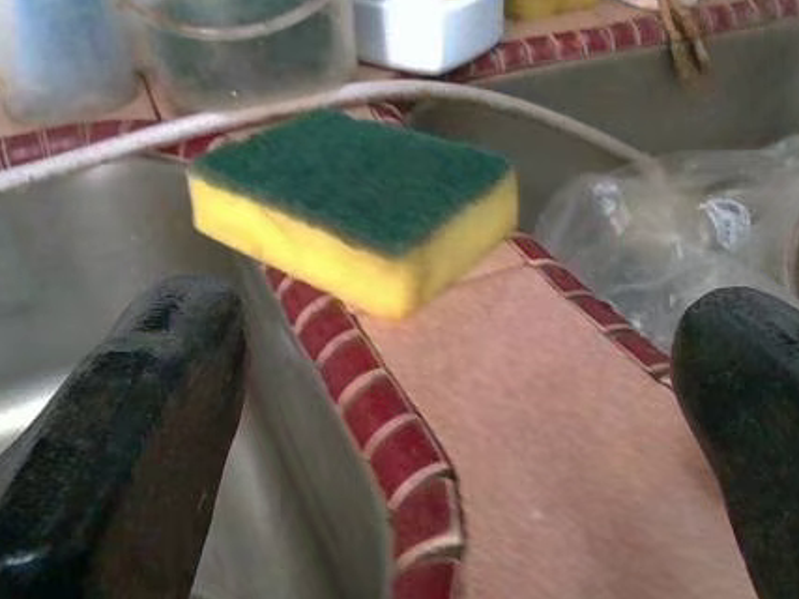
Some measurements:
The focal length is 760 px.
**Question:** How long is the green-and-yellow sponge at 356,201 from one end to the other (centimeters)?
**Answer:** 10.9 cm.

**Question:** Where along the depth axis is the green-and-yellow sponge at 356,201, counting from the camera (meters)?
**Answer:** 0.242 m.

